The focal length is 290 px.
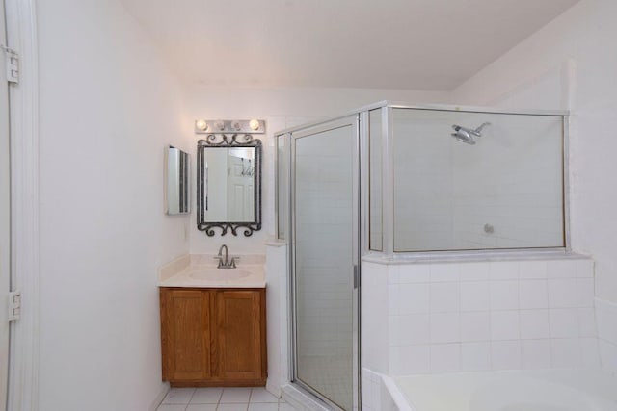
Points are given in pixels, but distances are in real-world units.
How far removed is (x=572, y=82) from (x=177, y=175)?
2.62 m

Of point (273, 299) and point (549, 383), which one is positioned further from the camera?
point (273, 299)

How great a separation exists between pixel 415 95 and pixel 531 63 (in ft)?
3.41

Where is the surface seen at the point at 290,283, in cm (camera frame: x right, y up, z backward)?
(-13, -56, -208)

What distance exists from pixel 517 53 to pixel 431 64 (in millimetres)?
555

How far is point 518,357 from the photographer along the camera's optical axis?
1.51 metres

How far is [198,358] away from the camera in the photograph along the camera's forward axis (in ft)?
6.93

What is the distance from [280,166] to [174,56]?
1.11 m

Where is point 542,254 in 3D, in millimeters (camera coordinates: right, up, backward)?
(1273, -268, -1592)

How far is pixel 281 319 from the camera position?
2076 millimetres

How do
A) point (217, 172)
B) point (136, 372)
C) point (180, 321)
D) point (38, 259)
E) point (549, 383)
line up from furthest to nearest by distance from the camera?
point (217, 172) → point (180, 321) → point (136, 372) → point (549, 383) → point (38, 259)

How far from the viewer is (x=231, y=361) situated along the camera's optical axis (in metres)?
2.12

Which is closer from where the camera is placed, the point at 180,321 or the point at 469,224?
the point at 469,224

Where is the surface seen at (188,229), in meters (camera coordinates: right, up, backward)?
(-1.09, -0.22, -2.65)

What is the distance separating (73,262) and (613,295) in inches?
99.7

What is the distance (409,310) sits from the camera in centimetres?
145

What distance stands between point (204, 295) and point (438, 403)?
1571 millimetres

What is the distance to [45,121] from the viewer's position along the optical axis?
112 cm

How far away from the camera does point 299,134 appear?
2033mm

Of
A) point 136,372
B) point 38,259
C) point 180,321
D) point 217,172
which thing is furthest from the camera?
point 217,172

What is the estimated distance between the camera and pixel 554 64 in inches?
66.8

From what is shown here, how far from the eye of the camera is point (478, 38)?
6.32 feet

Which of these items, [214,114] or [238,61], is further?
[214,114]
